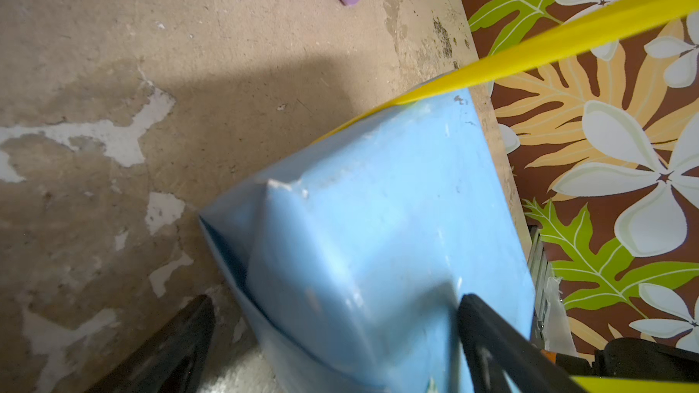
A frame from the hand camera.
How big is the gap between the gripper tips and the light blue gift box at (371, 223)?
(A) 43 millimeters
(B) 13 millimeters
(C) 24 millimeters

A

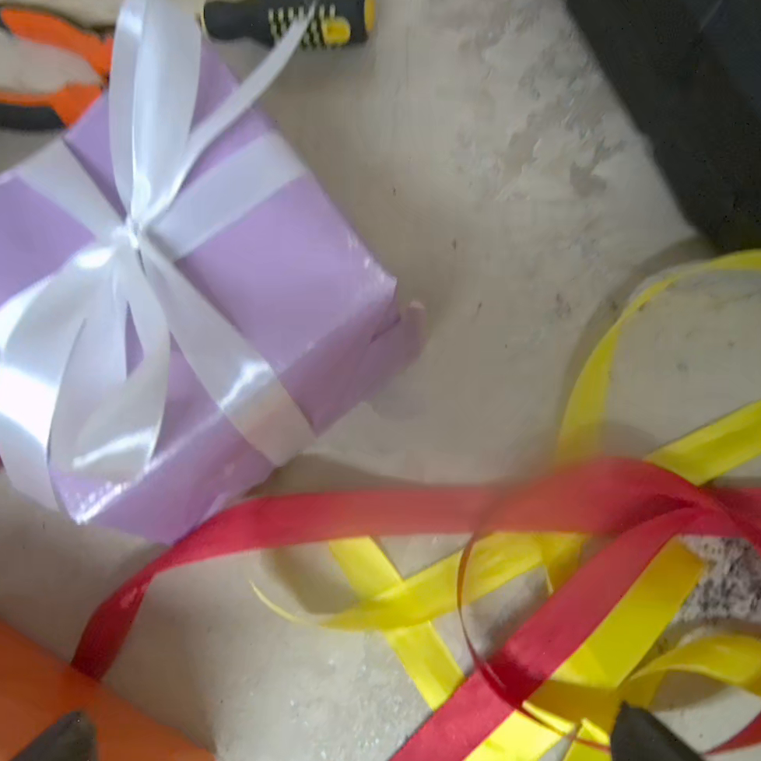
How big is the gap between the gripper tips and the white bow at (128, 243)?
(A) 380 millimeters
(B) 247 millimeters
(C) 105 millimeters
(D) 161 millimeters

D

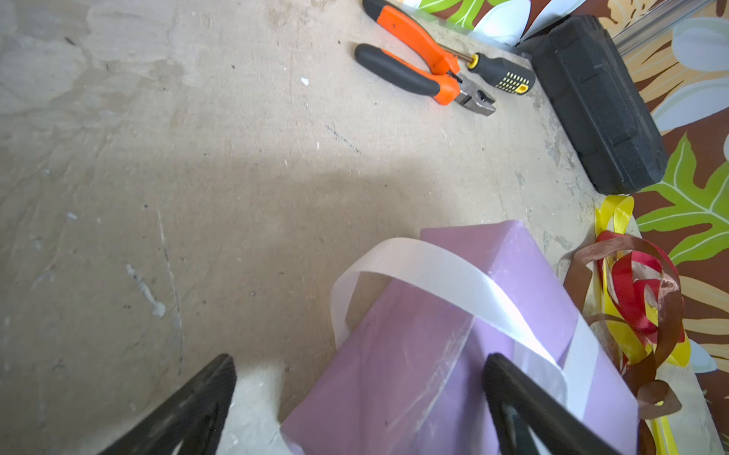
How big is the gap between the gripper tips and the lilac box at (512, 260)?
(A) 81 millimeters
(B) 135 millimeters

A

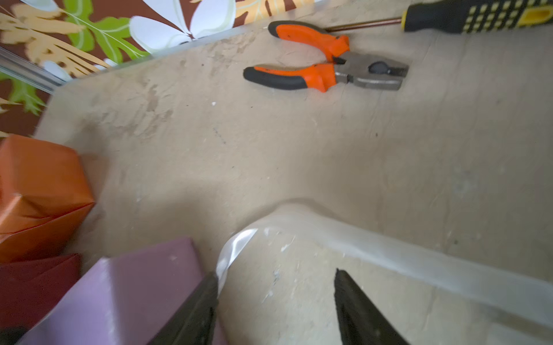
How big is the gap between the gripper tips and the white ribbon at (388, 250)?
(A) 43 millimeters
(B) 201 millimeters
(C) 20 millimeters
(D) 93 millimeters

D

